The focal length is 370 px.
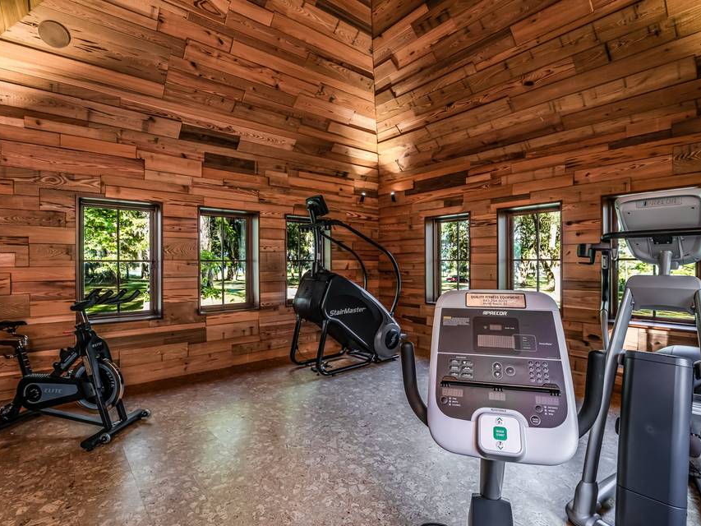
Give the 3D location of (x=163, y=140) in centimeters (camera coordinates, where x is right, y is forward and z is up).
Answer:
(-193, 395, 126)

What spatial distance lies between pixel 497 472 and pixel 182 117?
13.4 feet

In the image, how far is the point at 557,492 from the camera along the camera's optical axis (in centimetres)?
207

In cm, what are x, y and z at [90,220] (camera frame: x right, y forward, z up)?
(-255, 379, 42)

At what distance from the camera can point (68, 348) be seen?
10.5ft

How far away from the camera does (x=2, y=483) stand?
2262mm

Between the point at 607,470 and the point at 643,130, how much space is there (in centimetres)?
277

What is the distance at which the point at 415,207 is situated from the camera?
5.21m

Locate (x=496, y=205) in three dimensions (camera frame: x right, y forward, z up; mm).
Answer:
(1704, 4287, 674)

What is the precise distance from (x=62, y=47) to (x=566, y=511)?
455cm

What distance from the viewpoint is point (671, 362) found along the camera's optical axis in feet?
4.63

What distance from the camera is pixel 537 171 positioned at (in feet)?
12.8

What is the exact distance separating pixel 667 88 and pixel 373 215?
143 inches

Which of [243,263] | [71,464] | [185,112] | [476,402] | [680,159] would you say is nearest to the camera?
[476,402]

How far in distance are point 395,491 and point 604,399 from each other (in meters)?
1.21

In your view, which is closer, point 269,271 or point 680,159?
point 680,159

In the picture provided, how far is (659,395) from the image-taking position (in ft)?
4.66

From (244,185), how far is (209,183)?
396mm

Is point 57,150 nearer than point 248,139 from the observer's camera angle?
Yes

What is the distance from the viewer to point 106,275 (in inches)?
152

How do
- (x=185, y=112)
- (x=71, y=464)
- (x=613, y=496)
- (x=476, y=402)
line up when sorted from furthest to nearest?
1. (x=185, y=112)
2. (x=71, y=464)
3. (x=613, y=496)
4. (x=476, y=402)

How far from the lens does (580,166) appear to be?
358cm

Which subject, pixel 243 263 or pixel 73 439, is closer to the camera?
pixel 73 439
